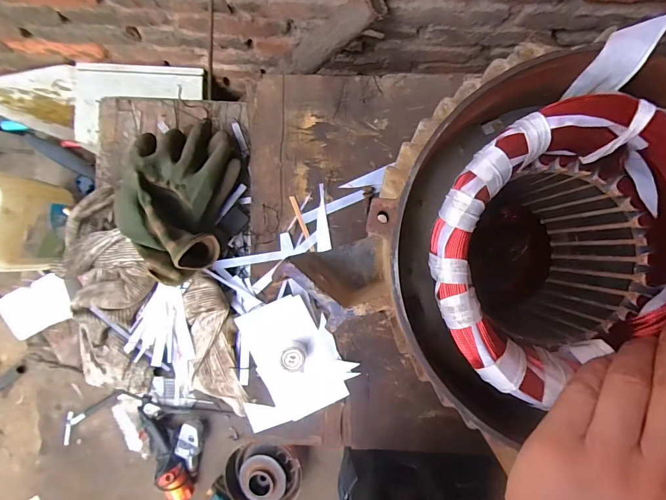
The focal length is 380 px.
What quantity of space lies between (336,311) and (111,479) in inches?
67.86

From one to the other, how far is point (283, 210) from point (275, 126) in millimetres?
108

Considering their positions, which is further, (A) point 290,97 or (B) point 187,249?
(A) point 290,97

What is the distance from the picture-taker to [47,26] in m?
0.758

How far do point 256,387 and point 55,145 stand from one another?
4.140 feet

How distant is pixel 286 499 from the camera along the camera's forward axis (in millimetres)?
1261

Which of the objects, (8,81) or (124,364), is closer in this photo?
(124,364)

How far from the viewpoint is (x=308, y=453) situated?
1433mm

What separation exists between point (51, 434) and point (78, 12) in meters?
1.472

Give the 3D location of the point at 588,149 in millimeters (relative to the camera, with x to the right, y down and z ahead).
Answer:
(149, -58, 219)

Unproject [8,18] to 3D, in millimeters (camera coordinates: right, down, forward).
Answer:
(-626, -448, 729)

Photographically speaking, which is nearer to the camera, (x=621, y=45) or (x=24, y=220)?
(x=621, y=45)

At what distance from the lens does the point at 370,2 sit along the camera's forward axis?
589 millimetres

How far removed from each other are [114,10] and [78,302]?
23.04 inches

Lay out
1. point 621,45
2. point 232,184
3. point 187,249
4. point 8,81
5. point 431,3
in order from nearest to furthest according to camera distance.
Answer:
point 621,45, point 187,249, point 232,184, point 431,3, point 8,81

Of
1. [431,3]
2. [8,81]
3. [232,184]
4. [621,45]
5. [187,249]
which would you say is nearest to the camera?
[621,45]

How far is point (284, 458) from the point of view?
1267 millimetres

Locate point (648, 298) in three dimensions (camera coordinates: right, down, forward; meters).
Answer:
(0.209, 0.032, 0.249)

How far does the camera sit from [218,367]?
49.2 centimetres

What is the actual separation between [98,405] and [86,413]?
43 millimetres

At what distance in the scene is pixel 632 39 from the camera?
19.2cm

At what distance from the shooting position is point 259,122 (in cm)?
48.5

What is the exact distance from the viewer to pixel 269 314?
488mm
